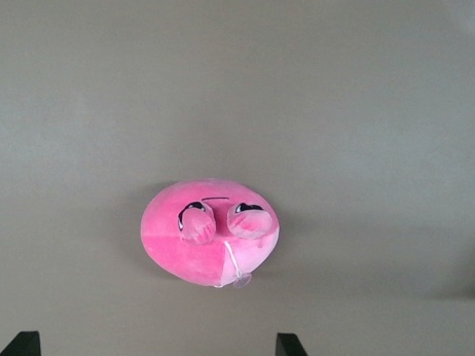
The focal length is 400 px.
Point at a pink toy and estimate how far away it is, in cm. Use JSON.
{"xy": [208, 229], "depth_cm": 44.0}
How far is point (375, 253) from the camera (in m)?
0.644
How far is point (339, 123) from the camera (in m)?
0.627
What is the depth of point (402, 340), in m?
0.656
